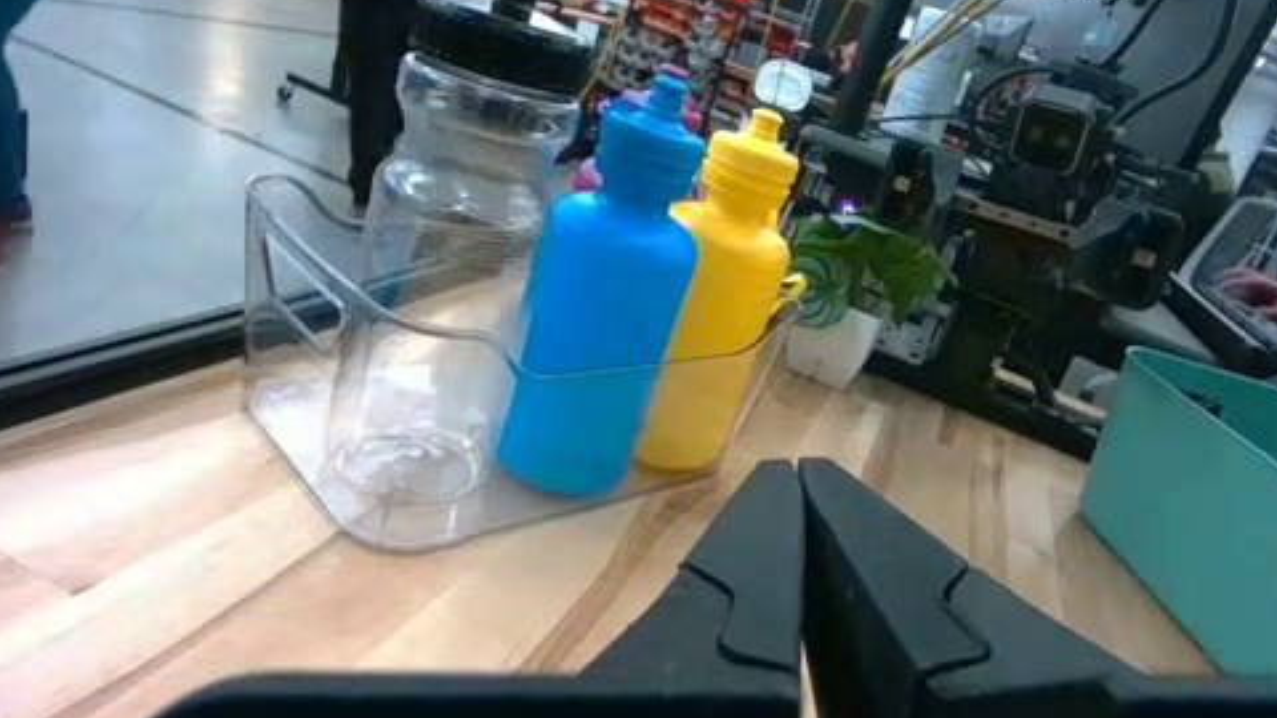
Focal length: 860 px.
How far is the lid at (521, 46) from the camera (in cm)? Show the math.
Real size ~ 6.3 cm
Opposite edges: (417, 17), (588, 66)
Size in pixels = sqrt((588 - 417)**2 + (66 - 17)**2) = 178 px
Distance = focal length * real size / size in pixels = 860 * 6.3 / 178 = 30.4 cm
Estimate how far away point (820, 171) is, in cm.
113.1
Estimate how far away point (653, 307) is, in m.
0.389
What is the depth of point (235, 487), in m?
0.350
